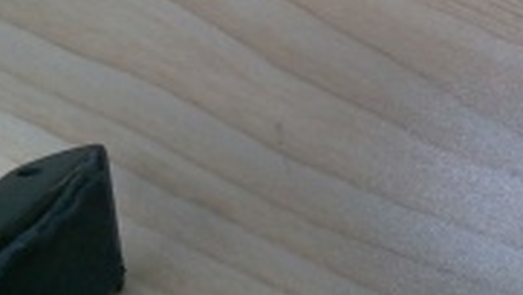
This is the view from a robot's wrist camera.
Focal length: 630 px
[request] Estimate how far from the lens pixel (32,116) is.
[reply] 11.7 cm
[request] From the camera, how far is pixel (438,24)?
[reply] 11.3 cm
[request] Now find how far pixel (255,212) is from pixel (32,116).
[reply] 4.4 cm
[request] Determine whether pixel (405,244) is positioned farther from the camera than pixel (27,61).
[reply] no
[request] Give an estimate of the distance between pixel (405,244) and pixel (9,13).
[reply] 8.6 cm
